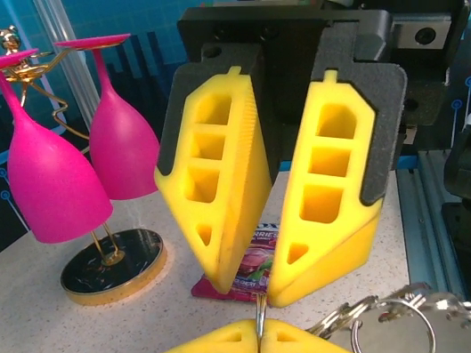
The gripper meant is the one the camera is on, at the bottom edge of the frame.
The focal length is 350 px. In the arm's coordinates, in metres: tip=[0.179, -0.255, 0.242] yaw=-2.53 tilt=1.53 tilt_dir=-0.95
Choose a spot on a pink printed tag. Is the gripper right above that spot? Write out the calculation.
Pink printed tag: pixel (253, 262)
Spot straight below the gripper: below the picture
Error right in the picture: about -0.045 m
Error up in the picture: about 0.287 m
Picture right, in the arm's axes = (cos(yaw), sin(yaw)) = (cos(-2.53), sin(-2.53)) = (-0.819, -0.574)
Picture up, in the arm's axes = (-sin(yaw), cos(yaw)) = (0.574, -0.819)
Move = error right * picture right + error up * picture up = -0.045 * (-0.819, -0.574) + 0.287 * (0.574, -0.819) = (0.202, -0.209) m
New position = tip + move = (0.179, -0.255) + (0.202, -0.209) = (0.381, -0.464) m
Length of the move = sqrt(0.202^2 + (-0.209)^2) = 0.291 m
Lined up (within 0.02 m)? 0.291 >= 0.02, so no
